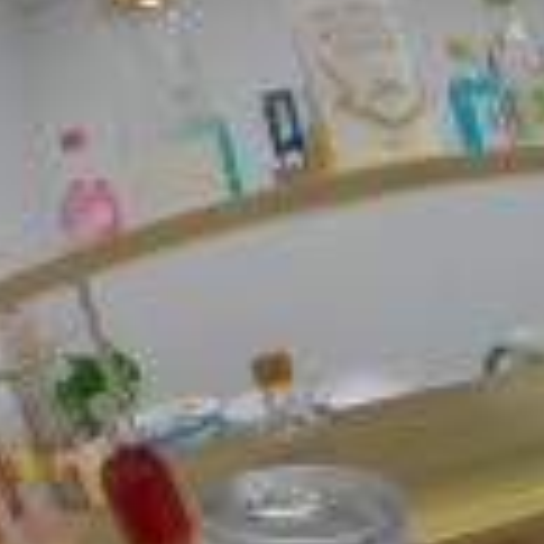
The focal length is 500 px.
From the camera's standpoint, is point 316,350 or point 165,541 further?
point 316,350

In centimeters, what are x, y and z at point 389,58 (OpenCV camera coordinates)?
(4.7, -9.4, 19.1)

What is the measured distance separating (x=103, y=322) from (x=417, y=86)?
2.06 m

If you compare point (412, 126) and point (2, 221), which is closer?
point (412, 126)

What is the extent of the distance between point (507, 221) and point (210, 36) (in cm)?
150.4

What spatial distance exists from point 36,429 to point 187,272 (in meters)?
1.43

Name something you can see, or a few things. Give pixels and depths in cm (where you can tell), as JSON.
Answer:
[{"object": "glass jar", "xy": [165, 98]}, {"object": "two-tier wooden shelf", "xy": [479, 451], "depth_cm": 26.4}, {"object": "red-liquid bottle", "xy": [143, 501], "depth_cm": 22.0}, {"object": "tall white bottle", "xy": [350, 42], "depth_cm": 19.1}, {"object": "pink bottle", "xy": [92, 204], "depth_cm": 31.3}]

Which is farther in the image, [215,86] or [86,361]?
[215,86]

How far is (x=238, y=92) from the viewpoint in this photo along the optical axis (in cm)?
197.6

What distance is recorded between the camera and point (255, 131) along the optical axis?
6.522 feet

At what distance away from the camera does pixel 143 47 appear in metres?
0.20

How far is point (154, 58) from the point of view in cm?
20.0

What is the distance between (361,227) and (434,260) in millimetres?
340

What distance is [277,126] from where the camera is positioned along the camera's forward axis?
1.95 meters

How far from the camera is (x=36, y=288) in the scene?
189 millimetres

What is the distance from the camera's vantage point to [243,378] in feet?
6.82

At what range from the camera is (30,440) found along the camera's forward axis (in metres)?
0.65

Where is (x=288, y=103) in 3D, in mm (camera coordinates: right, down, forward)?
(62, -706, 1948)
